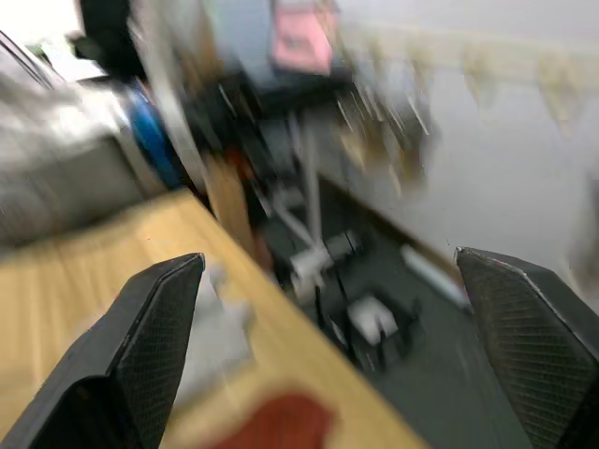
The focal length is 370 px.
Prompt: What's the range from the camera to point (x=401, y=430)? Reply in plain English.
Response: Point (x=401, y=430) lies at roughly 11.1 in from the camera.

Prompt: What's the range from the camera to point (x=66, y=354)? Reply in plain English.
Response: Point (x=66, y=354) lies at roughly 2.5 in from the camera.

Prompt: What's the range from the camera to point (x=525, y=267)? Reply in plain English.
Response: Point (x=525, y=267) lies at roughly 3.1 in from the camera.

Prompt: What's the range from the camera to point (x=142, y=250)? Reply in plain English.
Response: Point (x=142, y=250) lies at roughly 20.1 in from the camera.

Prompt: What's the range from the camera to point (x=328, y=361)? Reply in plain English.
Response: Point (x=328, y=361) lies at roughly 13.3 in from the camera.

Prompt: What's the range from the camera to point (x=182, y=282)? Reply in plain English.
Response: Point (x=182, y=282) lies at roughly 3.4 in from the camera.

